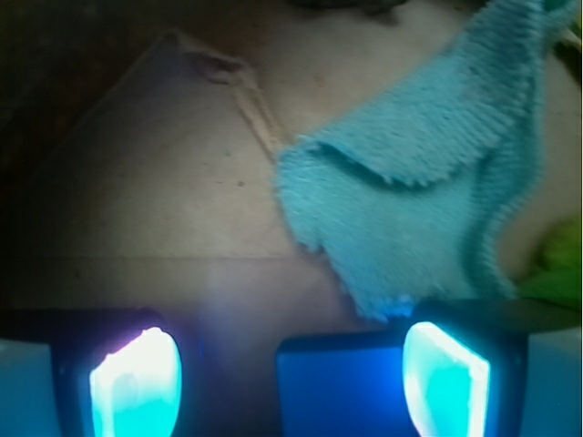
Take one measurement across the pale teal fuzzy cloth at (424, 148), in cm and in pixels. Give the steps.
Real span ≈ 6.2 cm
Edges: (326, 127), (539, 173)
Span in the image = √((539 − 326)² + (173 − 127)²) = 218 px
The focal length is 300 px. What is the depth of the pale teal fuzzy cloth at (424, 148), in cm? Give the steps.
Distance = focal length × real span / span in the image = 300 × 6.2 / 218 = 8.5 cm
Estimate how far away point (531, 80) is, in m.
0.077
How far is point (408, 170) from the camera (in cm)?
8.9
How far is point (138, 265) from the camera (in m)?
0.111
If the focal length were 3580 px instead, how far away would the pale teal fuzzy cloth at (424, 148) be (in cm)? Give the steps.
Distance = focal length × real span / span in the image = 3580 × 6.2 / 218 = 101.8 cm
